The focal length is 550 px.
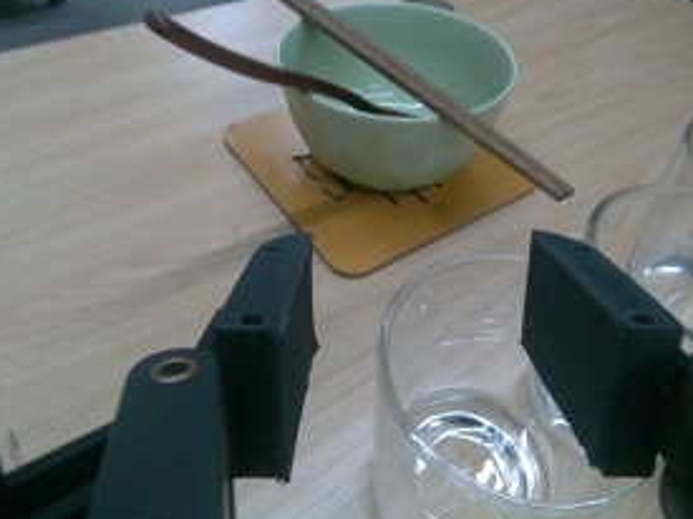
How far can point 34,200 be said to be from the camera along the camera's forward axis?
286 millimetres

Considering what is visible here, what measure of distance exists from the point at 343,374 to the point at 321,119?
0.113 m

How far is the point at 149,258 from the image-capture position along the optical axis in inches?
10.33

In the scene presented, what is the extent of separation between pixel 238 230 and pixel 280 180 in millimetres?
41

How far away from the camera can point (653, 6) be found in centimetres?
49.8

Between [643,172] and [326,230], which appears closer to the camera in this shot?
[326,230]

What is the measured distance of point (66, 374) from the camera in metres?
0.221

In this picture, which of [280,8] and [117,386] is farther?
[280,8]

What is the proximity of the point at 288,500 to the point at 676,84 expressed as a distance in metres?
0.404

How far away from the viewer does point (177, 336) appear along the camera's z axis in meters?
0.235

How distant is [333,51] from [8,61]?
0.234m

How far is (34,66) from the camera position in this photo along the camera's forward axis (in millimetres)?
372

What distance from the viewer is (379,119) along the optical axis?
23.1 cm

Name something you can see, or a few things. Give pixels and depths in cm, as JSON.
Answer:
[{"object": "wooden coaster", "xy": [384, 212], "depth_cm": 28.6}, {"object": "dark spoon", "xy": [243, 61], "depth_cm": 21.3}]

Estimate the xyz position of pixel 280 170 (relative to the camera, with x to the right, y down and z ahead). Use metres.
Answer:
(-0.036, -0.050, 0.306)

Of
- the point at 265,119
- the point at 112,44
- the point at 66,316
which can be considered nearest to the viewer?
the point at 66,316

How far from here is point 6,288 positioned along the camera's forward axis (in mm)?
248

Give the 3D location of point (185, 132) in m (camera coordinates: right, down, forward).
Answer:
(-0.097, -0.077, 0.330)
